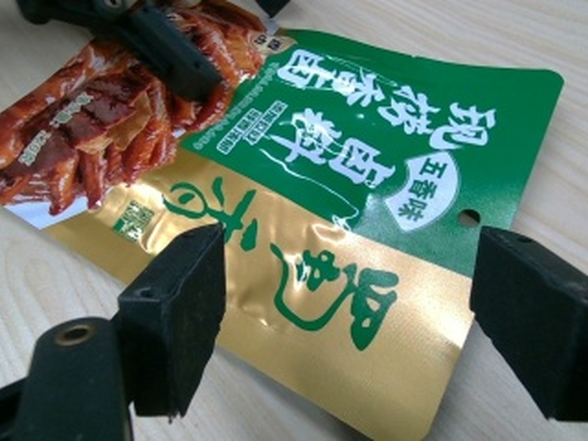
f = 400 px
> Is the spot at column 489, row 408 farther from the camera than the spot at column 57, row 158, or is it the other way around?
The spot at column 57, row 158
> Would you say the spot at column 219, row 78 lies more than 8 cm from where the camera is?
Yes
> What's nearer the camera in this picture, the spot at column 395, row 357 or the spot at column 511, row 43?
The spot at column 395, row 357
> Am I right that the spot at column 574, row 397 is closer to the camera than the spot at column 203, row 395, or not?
Yes
